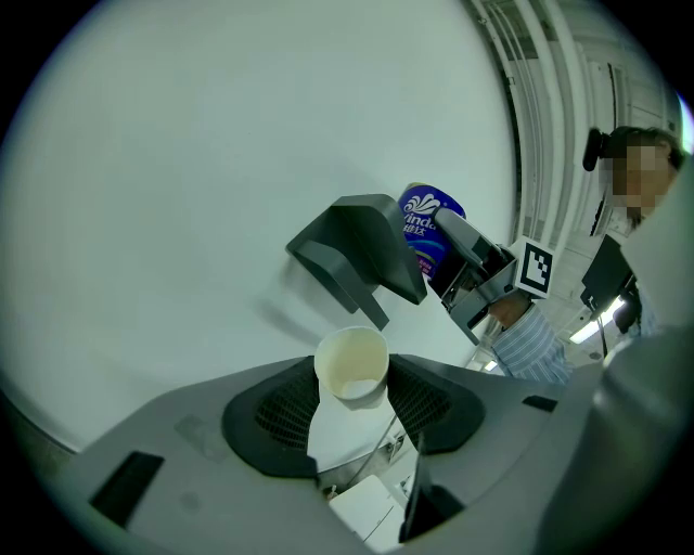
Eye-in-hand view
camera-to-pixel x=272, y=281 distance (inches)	7.6
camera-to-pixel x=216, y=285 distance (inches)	6.1
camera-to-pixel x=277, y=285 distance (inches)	7.8
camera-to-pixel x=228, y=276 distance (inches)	6.3
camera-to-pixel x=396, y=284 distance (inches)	10.0
